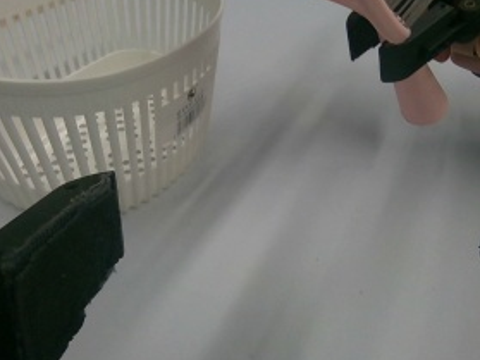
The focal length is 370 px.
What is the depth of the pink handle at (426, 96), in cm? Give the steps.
Actual span ≈ 2.5 cm
Edge pixels: (402, 110), (440, 88)
Span in pixels = √((440 - 402)² + (110 - 88)²) = 44 px
Depth = focal length · actual span / span in pixels = 370 · 2.5 / 44 = 21.0 cm
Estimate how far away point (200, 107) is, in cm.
22.3
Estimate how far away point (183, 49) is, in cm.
17.6
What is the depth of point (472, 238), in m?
0.258
